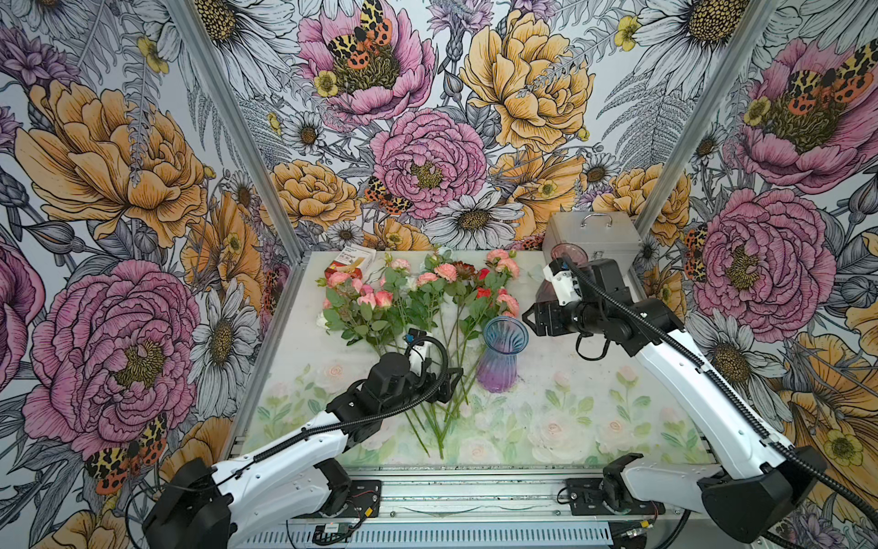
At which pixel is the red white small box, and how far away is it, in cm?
(354, 259), 116.5 cm
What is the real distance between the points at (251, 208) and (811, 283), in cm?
131.0
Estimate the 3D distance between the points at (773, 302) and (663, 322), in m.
0.436
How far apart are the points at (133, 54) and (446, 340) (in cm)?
88.1
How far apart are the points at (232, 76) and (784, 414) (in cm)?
142.7
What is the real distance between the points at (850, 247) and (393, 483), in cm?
97.3
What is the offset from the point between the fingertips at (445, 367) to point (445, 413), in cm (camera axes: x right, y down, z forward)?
-0.1, 13.3, 7.5
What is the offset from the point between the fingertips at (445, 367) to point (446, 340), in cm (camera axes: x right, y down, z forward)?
-0.1, -3.2, 19.6
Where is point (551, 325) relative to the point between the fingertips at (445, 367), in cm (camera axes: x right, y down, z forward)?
19.9, -11.6, -15.3
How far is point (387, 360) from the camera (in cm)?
62.2
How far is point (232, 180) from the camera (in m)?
0.910
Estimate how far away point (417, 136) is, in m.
0.952
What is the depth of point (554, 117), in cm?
91.7
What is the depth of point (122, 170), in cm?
59.9
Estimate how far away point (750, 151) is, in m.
0.771
